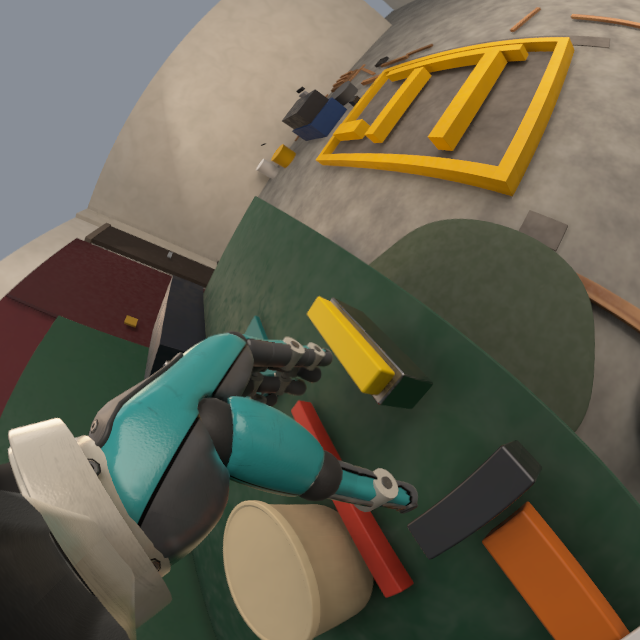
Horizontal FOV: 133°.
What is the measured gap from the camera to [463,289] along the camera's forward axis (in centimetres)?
107.4

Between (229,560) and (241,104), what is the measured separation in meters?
5.714

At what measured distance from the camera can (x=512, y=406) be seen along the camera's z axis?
0.559 feet

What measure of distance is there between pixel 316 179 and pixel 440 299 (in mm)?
2492

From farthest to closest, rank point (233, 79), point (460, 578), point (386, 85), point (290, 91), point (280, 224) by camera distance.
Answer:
point (290, 91) > point (233, 79) > point (386, 85) > point (280, 224) > point (460, 578)

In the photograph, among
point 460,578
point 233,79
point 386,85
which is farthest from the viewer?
point 233,79

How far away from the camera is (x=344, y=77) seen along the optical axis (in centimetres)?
365.6

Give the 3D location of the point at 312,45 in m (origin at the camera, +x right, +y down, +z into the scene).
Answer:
(-0.148, -5.424, 3.490)

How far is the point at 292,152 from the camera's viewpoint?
404.6 centimetres

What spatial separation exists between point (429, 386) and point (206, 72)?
5806 millimetres

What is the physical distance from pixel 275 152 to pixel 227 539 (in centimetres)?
509.4

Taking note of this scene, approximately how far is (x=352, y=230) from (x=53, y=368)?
6.820ft

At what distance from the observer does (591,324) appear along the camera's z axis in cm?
61.8

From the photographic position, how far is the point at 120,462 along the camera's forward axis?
0.109ft

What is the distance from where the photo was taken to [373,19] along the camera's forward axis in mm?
3347

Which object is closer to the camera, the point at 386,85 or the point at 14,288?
the point at 14,288

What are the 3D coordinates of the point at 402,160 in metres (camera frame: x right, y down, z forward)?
(0.583, -1.126, 1.657)

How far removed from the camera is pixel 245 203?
16.078ft

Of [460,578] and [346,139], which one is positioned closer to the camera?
[460,578]

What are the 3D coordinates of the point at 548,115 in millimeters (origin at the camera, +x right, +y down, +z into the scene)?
(1324, -1185, 869)

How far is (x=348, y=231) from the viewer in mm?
2107

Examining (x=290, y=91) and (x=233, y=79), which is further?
(x=290, y=91)

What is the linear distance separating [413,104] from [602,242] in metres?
2.138
